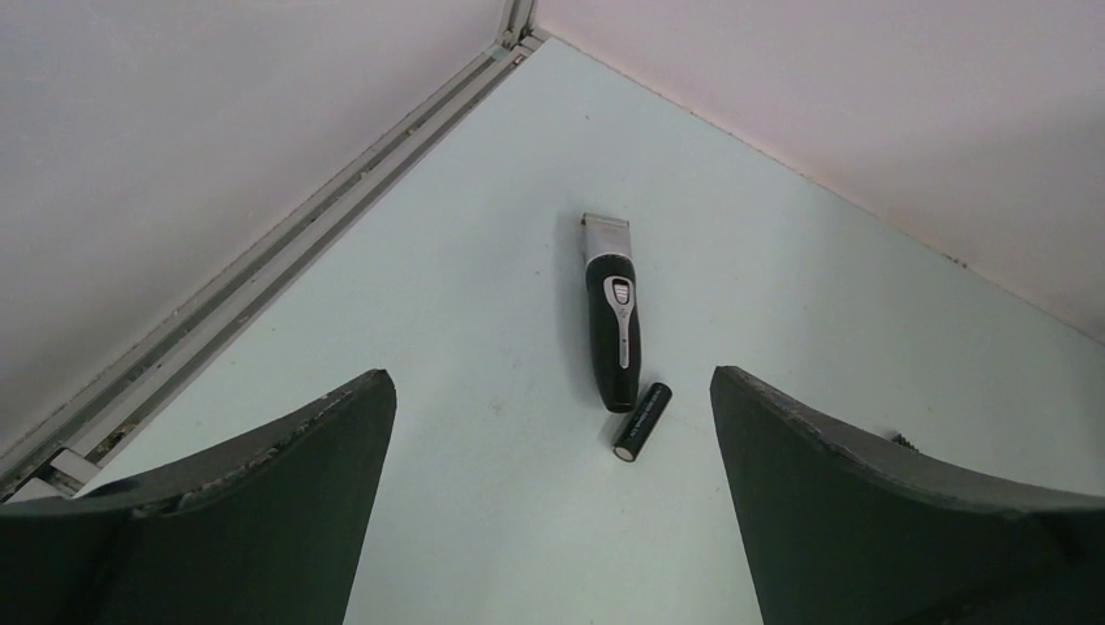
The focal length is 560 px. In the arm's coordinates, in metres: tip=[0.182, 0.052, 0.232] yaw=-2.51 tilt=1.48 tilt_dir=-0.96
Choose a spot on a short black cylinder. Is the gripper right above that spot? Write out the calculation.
Short black cylinder: at (639, 426)
Spot straight below the gripper: (447, 559)
Gap right in the image: about 0.125 m
Gap up in the image: about 0.094 m
Image right, in the arm's axes = (cos(yaw), sin(yaw)) = (cos(-2.51), sin(-2.51)) = (-0.807, -0.590)
Image up, in the arm's axes = (-sin(yaw), cos(yaw)) = (0.590, -0.807)
Move = gap right * image right + gap up * image up = 0.125 * (-0.807, -0.590) + 0.094 * (0.590, -0.807) = (-0.045, -0.150) m
New position = tip + move = (0.182, 0.052) + (-0.045, -0.150) = (0.137, -0.098) m
Length of the move = sqrt((-0.045)^2 + (-0.150)^2) = 0.157 m
Lined up (within 0.02 m)? 0.157 >= 0.02, so no
